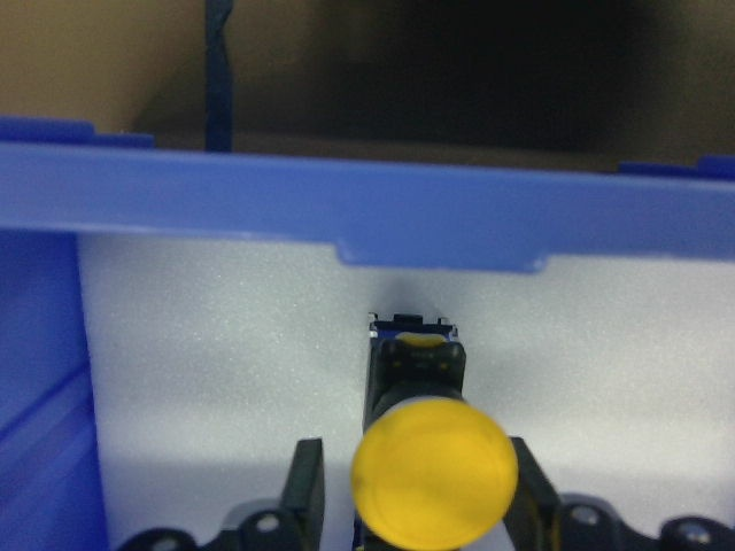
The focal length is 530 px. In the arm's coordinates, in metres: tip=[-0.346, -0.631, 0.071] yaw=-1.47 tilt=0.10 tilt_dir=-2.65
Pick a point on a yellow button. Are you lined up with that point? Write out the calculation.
Yellow button: at (434, 475)
Where the gripper would land: (409, 467)
Gap right in the image: about 0.003 m
Gap up in the image: about 0.018 m
Image right, in the arm's axes = (cos(yaw), sin(yaw)) = (cos(-1.47), sin(-1.47)) = (0.101, -0.995)
Image up, in the arm's axes = (-sin(yaw), cos(yaw)) = (0.995, 0.101)
Move = gap right * image right + gap up * image up = 0.003 * (0.101, -0.995) + 0.018 * (0.995, 0.101) = (0.018, -0.001) m
Target = tip + move = (-0.346, -0.631) + (0.018, -0.001) = (-0.328, -0.632) m
Distance to move = sqrt(0.018^2 + (-0.001)^2) = 0.018 m
Lined up (within 0.02 m)? 0.018 < 0.02, so yes
